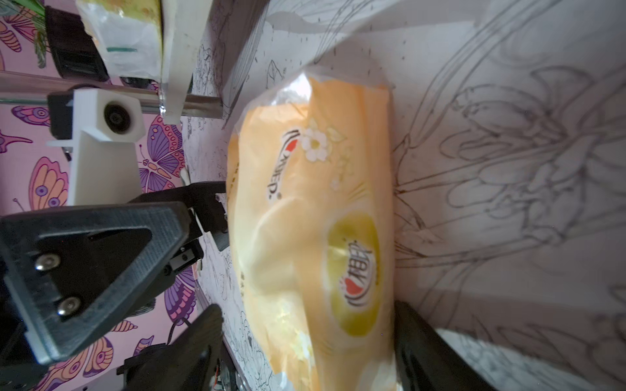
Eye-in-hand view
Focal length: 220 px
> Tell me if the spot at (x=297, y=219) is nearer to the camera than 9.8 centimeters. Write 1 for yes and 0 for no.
1
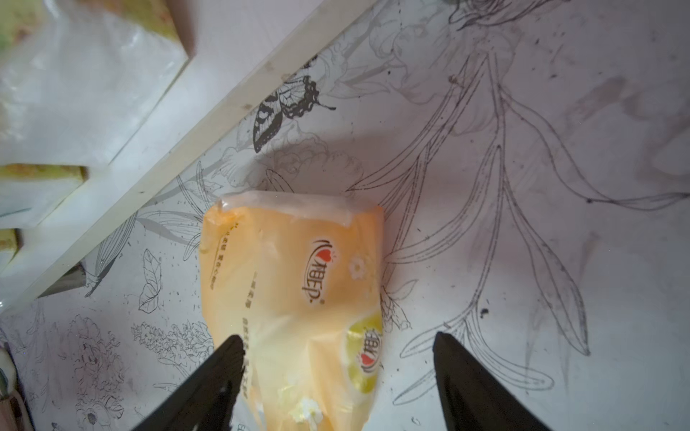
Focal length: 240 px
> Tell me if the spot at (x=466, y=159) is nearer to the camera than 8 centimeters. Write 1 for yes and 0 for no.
0
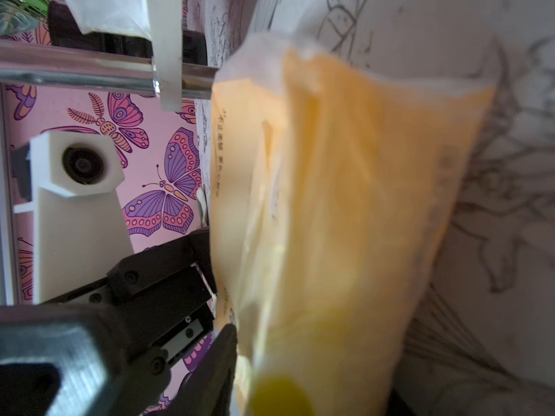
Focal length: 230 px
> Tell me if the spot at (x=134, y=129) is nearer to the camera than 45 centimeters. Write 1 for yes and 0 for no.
0
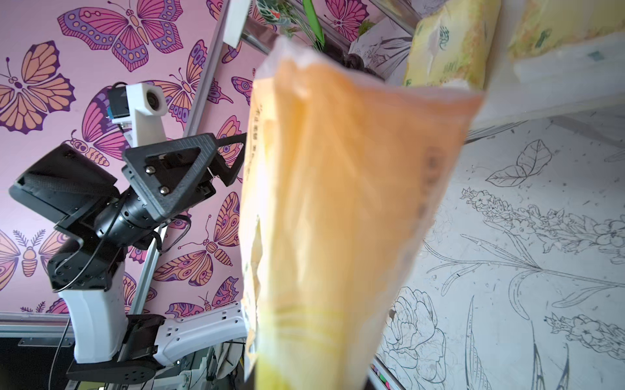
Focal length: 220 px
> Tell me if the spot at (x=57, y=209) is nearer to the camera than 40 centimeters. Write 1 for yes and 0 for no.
1
